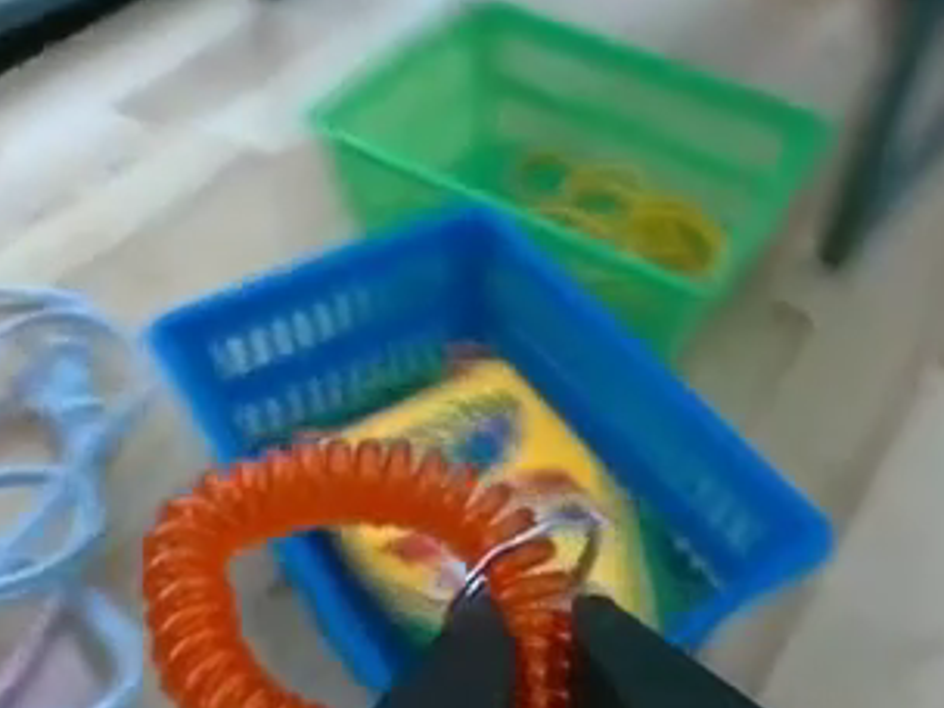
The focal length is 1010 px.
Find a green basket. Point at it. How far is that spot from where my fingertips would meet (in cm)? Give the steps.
Where the fingertips would meet: pixel (542, 636), depth ≈ 11.0 cm
Green basket: pixel (507, 88), depth ≈ 41.4 cm
Forward = object depth - fingertip depth = 41.4 - 11.0 = 30.4 cm
Right of the fingertips ≈ 1.4 cm
Down from the fingertips ≈ -17.2 cm
Total distance = sqrt(forward^2 + right^2 + down^2) = sqrt(30.4^2 + 1.4^2 + (-17.2)^2) = 35.0 cm
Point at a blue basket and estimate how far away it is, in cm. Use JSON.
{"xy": [305, 346], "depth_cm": 29.8}
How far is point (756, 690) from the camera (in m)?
0.281
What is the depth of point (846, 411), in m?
0.353
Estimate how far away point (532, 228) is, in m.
0.315
